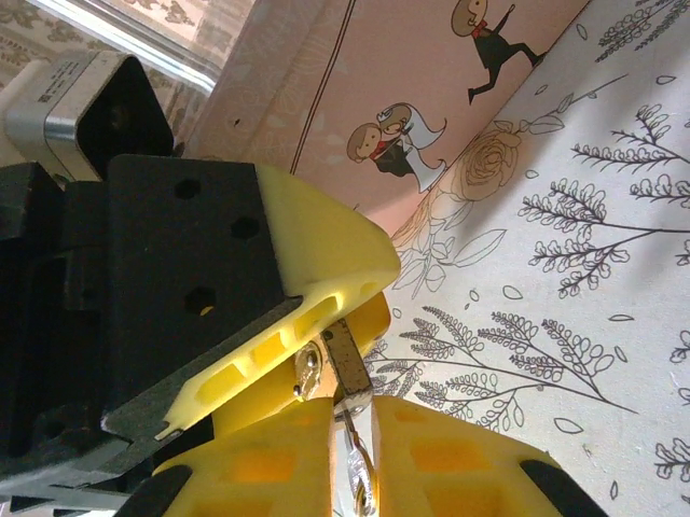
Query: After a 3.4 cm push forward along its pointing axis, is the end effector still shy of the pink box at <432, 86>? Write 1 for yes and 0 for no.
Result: 1
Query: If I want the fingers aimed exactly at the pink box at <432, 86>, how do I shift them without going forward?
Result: 2.7 cm right, 6.5 cm up
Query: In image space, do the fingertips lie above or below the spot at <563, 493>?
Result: above
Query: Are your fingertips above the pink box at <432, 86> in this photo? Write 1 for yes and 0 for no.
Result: 0
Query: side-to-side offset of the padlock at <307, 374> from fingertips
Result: 1.1 cm left
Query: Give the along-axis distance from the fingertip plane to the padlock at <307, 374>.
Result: about 1.4 cm
